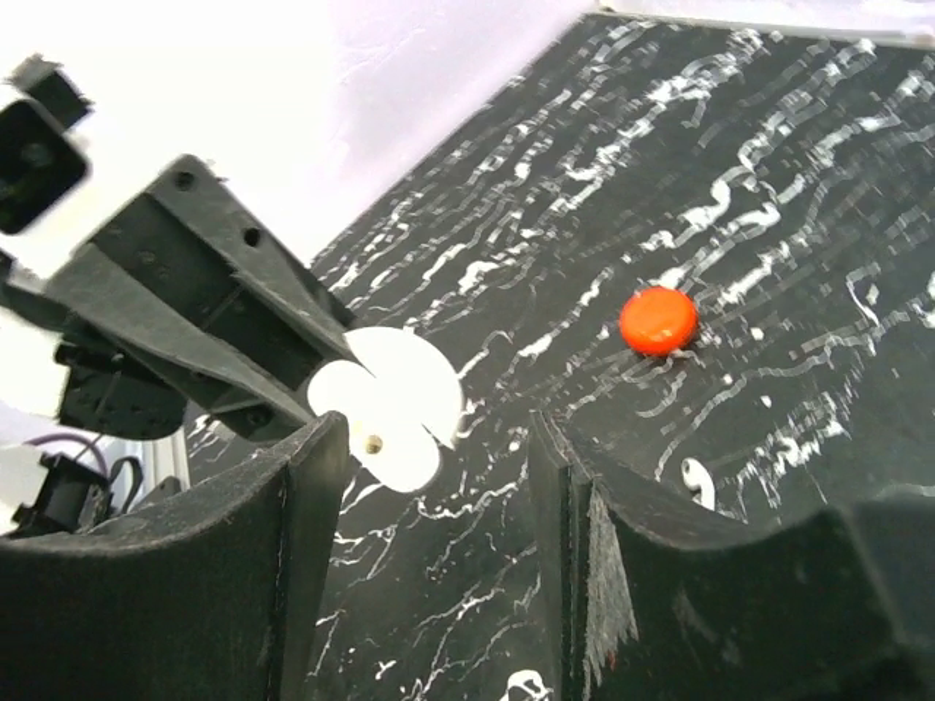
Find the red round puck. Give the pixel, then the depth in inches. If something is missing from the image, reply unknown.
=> (659, 319), 14.7 inches
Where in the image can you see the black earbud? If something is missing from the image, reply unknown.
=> unknown
